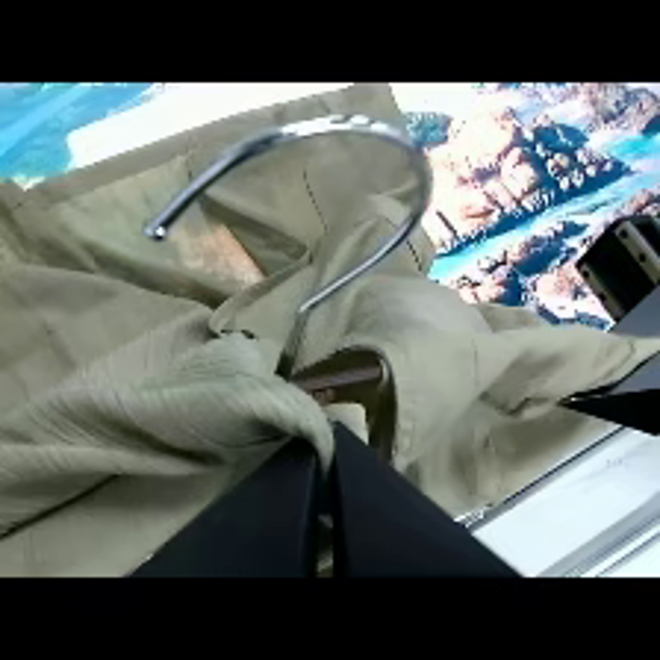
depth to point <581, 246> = 60.7 centimetres.
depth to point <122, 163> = 52.5 centimetres.
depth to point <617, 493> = 60.4 centimetres.
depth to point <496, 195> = 59.8 centimetres.
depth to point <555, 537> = 59.3 centimetres.
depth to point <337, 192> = 53.9 centimetres.
